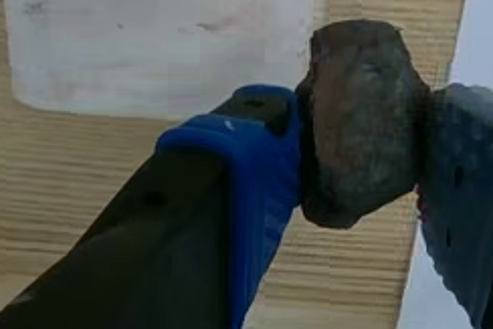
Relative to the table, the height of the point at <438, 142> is 4.8 cm.
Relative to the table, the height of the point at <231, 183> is 6.4 cm.
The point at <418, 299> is 0.0 cm above the table.
